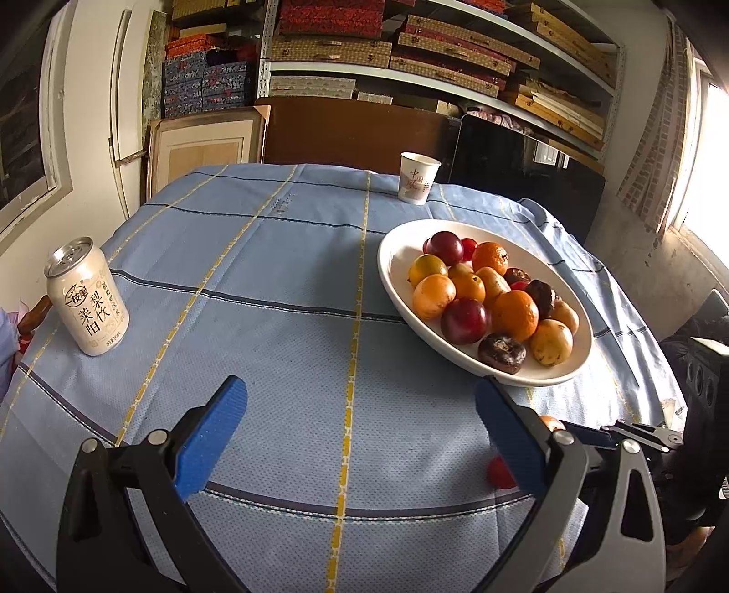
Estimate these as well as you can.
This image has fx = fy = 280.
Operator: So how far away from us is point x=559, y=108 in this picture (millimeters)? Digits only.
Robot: 891
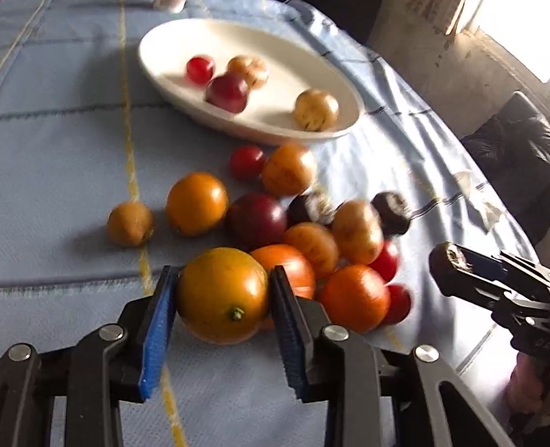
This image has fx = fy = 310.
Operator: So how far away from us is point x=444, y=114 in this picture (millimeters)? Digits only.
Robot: 1360
